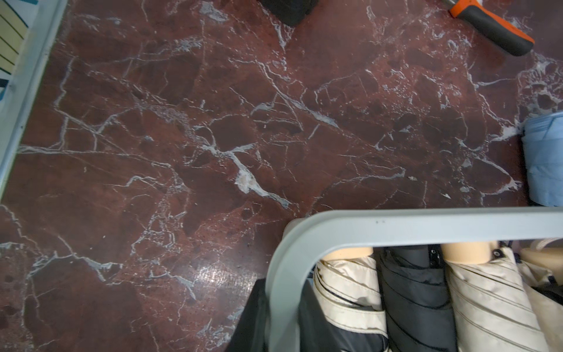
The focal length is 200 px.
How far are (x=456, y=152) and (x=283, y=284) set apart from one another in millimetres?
291

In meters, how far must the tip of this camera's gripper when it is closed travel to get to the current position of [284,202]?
0.13

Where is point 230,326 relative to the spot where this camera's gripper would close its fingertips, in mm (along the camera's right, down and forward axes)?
(-54, 101, 116)

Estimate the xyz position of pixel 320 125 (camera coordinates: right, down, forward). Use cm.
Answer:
(4.7, -5.5, 23.2)

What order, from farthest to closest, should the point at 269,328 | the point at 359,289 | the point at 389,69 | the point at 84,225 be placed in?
the point at 389,69, the point at 84,225, the point at 359,289, the point at 269,328

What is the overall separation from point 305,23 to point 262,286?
263mm

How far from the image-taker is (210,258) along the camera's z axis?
0.21 meters

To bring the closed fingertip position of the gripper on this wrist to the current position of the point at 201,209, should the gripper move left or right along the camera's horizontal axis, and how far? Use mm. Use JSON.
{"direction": "left", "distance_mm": 86}

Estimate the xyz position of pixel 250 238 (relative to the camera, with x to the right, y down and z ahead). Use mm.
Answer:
(-33, 65, 217)

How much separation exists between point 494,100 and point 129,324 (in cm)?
50.1

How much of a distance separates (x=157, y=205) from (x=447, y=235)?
23.7 centimetres

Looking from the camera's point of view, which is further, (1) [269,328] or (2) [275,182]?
(2) [275,182]

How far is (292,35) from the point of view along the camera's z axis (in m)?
0.23

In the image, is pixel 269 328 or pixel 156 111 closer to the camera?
pixel 269 328

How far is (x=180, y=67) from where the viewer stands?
216 millimetres

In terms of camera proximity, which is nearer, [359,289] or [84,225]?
[359,289]

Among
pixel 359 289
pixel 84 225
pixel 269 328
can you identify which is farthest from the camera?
pixel 84 225

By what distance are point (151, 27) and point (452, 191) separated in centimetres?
39.7

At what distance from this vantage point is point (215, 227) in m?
0.21

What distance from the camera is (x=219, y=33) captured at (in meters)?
0.22

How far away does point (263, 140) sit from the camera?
0.22 metres

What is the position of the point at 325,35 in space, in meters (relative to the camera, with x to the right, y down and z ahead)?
(0.054, -0.158, 0.237)

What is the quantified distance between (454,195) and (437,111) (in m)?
0.10

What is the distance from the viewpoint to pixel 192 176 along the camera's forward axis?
0.21 meters

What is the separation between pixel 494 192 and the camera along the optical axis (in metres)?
0.26

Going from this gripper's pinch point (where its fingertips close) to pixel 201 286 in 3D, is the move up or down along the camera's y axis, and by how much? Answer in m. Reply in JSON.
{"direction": "down", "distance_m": 0.060}

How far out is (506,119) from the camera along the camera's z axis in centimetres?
26.2
